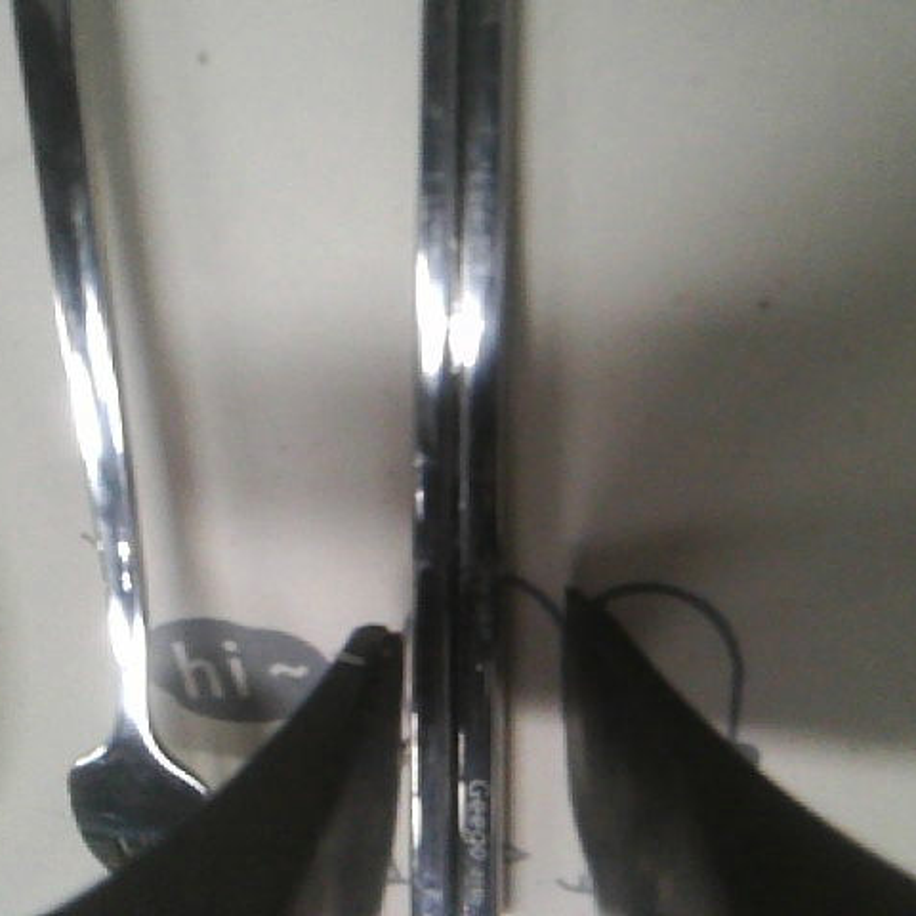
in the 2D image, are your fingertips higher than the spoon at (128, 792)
yes
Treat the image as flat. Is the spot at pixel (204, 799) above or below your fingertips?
below
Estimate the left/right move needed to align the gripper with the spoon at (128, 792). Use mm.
51 millimetres to the left
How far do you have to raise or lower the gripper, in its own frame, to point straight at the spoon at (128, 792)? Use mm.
23 millimetres down
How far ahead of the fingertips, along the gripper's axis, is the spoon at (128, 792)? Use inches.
0.4 inches
